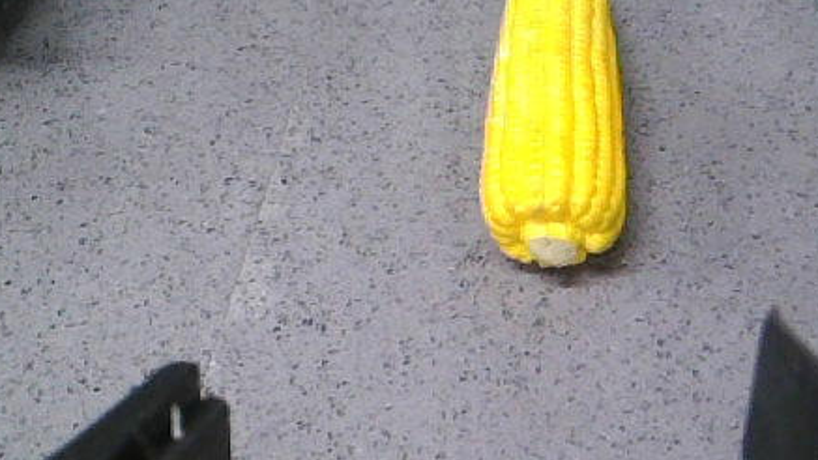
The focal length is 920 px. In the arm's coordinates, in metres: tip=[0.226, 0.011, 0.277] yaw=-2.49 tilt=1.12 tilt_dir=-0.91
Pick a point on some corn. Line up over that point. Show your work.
Corn: at (555, 176)
Spot straight below the gripper: below the picture
Offset right in the picture ≈ 0.023 m
Offset up in the picture ≈ 0.152 m
Picture right, in the arm's axes = (cos(yaw), sin(yaw)) = (cos(-2.49), sin(-2.49)) = (-0.795, -0.606)
Picture up, in the arm's axes = (-sin(yaw), cos(yaw)) = (0.606, -0.795)
Move = offset right × picture right + offset up × picture up = 0.023 × (-0.795, -0.606) + 0.152 × (0.606, -0.795) = (0.074, -0.135) m
Target = tip + move = (0.226, 0.011) + (0.074, -0.135) = (0.300, -0.124) m
Length of the move = √(0.074² + (-0.135)²) = 0.154 m
Already lined up (within 0.02 m)? 0.154 ≥ 0.02, so no
